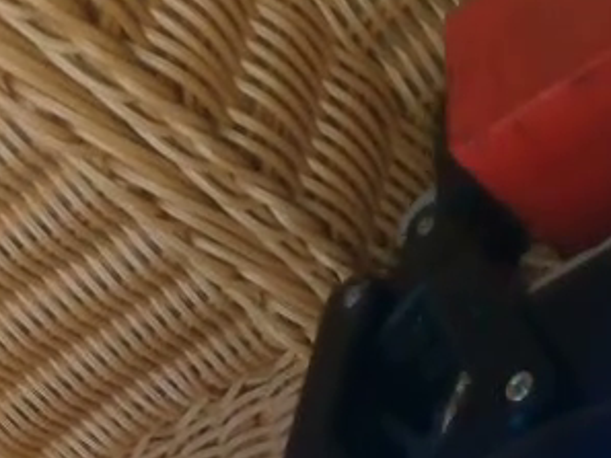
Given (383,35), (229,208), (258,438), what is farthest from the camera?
(258,438)

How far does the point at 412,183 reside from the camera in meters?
0.327

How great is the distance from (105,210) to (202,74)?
0.295ft

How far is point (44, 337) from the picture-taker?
404mm

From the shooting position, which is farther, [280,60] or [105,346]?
[105,346]

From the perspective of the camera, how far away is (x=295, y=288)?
1.014ft

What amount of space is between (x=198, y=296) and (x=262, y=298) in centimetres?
7.7

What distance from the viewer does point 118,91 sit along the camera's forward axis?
28.2 centimetres

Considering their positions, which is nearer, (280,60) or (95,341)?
(280,60)

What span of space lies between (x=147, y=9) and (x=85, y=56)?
0.067 feet

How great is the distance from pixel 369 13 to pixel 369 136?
31mm

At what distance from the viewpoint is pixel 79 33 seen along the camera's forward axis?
273 mm

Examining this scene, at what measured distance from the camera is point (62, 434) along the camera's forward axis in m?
0.430

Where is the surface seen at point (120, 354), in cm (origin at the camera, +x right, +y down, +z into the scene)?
(-5.8, 4.0, 40.7)

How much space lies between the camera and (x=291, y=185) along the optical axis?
30.1cm

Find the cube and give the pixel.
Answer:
(579, 95)

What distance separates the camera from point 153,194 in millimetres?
301

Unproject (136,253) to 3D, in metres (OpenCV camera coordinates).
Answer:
(-0.050, 0.007, 0.380)
